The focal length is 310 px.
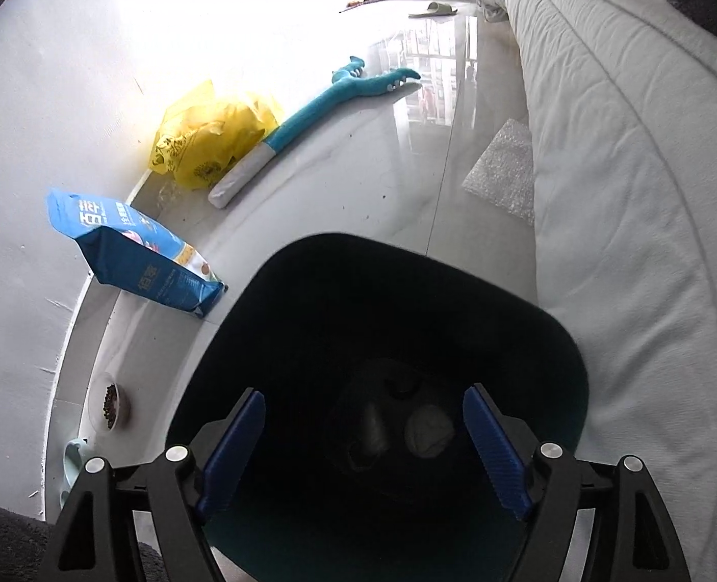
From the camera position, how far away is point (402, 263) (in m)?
0.184

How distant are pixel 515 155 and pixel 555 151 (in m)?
0.393

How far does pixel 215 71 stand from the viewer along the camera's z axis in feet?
2.378

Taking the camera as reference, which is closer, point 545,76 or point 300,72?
point 545,76

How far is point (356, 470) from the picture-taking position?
369 mm

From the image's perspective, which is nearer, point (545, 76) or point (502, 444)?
point (502, 444)

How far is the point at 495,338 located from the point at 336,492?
0.969ft

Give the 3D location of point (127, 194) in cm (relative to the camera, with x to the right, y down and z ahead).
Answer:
(-58.4, -25.1, 60.7)

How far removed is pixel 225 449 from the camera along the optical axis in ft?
0.251

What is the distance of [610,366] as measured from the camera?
0.354 ft

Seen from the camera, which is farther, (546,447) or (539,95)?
(539,95)

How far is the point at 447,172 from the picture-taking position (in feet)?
1.853

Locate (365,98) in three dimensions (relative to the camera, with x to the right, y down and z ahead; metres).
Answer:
(0.016, -0.518, 0.726)

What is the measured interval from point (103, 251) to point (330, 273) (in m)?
0.344

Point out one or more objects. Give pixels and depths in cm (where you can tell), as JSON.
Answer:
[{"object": "crumpled ball", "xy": [428, 429], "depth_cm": 36.2}, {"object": "pet bowl", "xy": [109, 406], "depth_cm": 49.0}, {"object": "dim clear wad", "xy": [369, 431]}, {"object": "dark teal trash bin", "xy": [312, 276], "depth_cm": 21.3}]

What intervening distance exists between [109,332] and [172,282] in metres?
0.361

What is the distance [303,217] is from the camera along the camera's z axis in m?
0.585

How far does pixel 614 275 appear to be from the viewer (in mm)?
117
